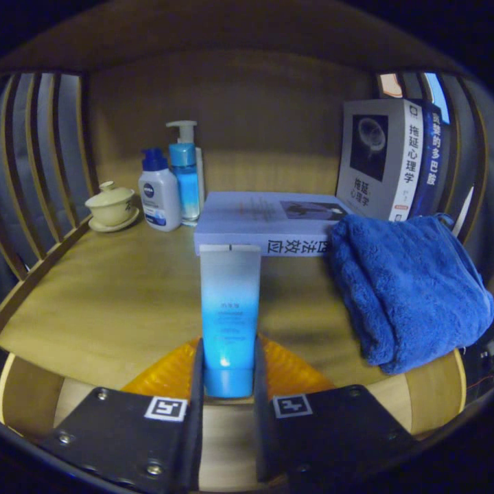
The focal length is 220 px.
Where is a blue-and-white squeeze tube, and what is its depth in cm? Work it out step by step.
Position in the image: (230, 309)
Opposite edges: (202, 321), (256, 321)
Span in the image = 256 - 202 = 54 px
Actual span ≈ 3.1 cm
Depth = focal length · actual span / span in the image = 220 · 3.1 / 54 = 12.6 cm
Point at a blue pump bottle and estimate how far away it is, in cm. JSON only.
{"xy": [185, 171], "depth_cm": 29.2}
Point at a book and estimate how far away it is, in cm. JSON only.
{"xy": [265, 220], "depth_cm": 28.3}
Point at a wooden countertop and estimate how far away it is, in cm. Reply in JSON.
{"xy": [114, 302], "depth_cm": 20.5}
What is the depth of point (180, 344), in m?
0.17
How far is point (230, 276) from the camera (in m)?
0.12
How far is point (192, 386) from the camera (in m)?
0.08
